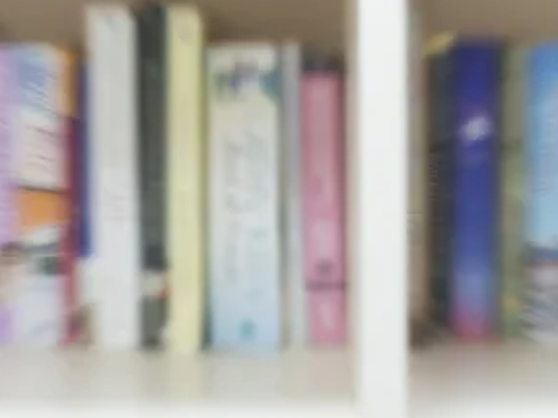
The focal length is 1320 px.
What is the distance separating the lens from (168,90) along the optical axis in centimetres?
92

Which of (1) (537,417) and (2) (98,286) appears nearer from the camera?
(1) (537,417)

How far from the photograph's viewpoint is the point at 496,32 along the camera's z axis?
108 cm

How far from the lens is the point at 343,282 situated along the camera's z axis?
94 cm

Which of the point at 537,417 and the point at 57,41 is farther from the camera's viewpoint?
the point at 57,41

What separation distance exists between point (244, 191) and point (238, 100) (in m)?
0.06

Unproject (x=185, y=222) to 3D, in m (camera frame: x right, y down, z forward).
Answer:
(-0.06, 0.01, 0.92)

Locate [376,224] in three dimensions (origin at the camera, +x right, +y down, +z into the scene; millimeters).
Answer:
(53, 9, 724)

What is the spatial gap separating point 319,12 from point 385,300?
16.0 inches

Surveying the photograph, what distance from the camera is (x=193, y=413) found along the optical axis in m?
0.81

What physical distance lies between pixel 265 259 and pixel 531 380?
20cm

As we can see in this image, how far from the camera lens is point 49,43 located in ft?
3.46

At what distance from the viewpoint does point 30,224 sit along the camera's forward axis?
0.94 metres

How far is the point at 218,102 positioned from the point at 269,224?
0.09m

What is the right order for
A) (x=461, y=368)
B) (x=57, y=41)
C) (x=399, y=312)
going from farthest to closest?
(x=57, y=41) → (x=461, y=368) → (x=399, y=312)

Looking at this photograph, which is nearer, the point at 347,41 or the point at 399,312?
the point at 399,312

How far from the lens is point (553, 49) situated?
950mm

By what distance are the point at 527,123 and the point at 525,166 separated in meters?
0.03

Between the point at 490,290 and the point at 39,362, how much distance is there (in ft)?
1.07

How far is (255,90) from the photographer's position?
3.01ft

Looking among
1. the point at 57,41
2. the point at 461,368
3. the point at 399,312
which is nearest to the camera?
the point at 399,312

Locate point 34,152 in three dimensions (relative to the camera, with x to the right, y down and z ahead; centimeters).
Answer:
(-17, -4, 94)

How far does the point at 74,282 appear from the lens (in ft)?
3.12
